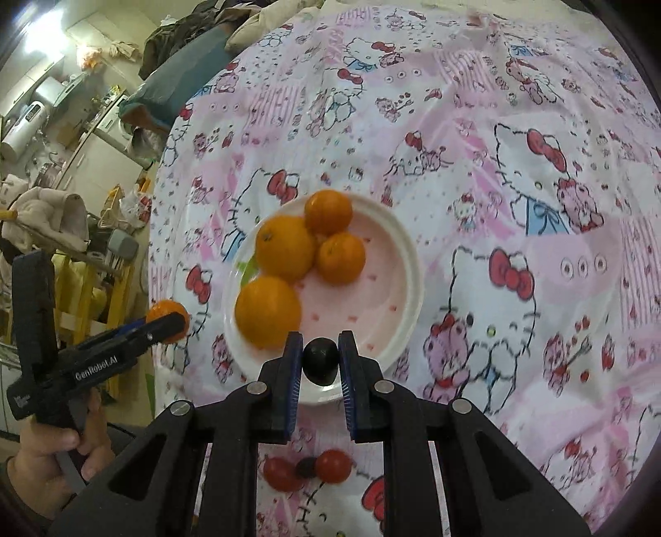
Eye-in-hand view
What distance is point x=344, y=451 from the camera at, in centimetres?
18.1 centimetres
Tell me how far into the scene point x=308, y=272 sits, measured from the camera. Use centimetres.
25.4 centimetres
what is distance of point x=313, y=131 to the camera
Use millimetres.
310 millimetres
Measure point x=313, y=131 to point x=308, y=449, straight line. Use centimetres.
37.4 centimetres
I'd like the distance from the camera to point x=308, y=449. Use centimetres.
19.4 centimetres
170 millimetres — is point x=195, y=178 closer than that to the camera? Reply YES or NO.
NO
